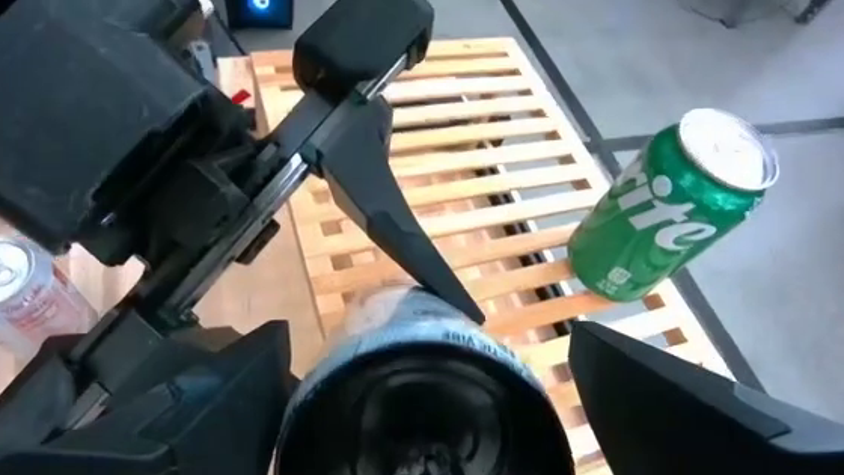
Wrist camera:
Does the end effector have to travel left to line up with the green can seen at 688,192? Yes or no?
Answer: no
